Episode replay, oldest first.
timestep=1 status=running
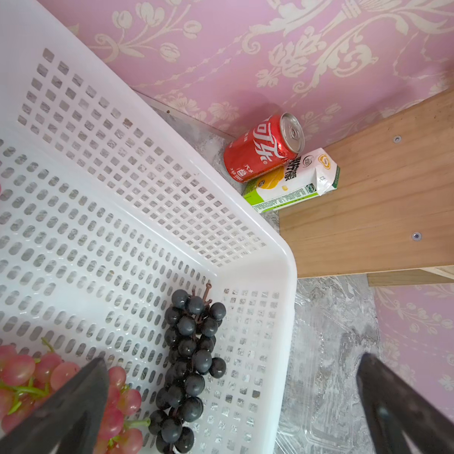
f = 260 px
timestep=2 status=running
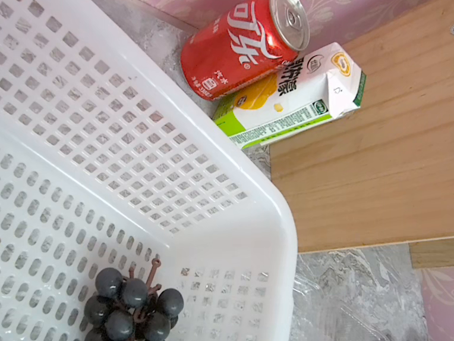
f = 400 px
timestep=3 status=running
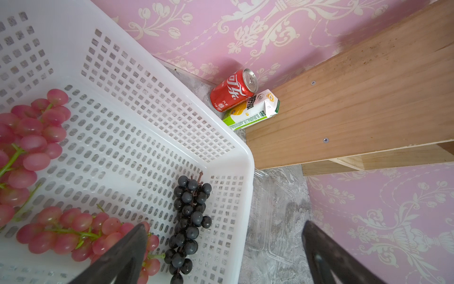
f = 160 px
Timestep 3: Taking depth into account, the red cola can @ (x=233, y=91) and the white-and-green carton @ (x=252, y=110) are 60 mm apart.
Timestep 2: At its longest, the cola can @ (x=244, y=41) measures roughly 121 mm.
